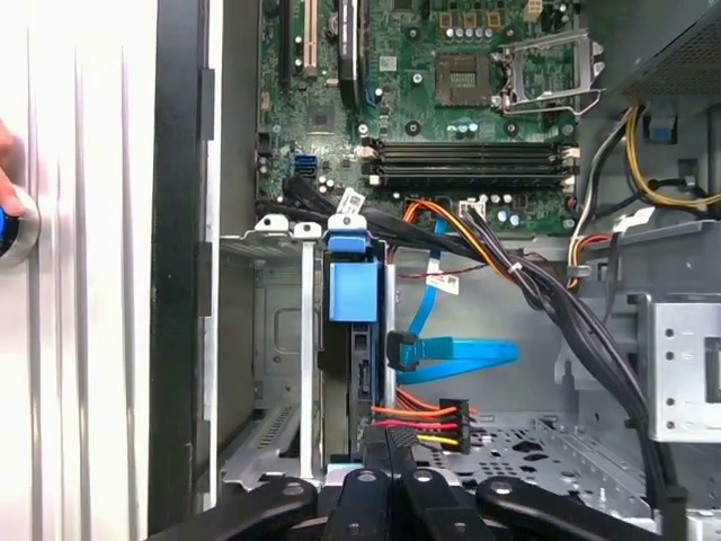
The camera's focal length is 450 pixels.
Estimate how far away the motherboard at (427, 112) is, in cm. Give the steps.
True span ≈ 24.2 cm
Edges: (259, 108), (576, 117)
Span in the image = √((576 − 259)² + (117 − 108)²) = 317 px
Depth = focal length × true span ÷ span in the image = 450 × 24.2 ÷ 317 = 34.4 cm
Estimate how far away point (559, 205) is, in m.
0.339
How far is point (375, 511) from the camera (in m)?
0.097
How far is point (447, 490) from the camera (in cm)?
11.0
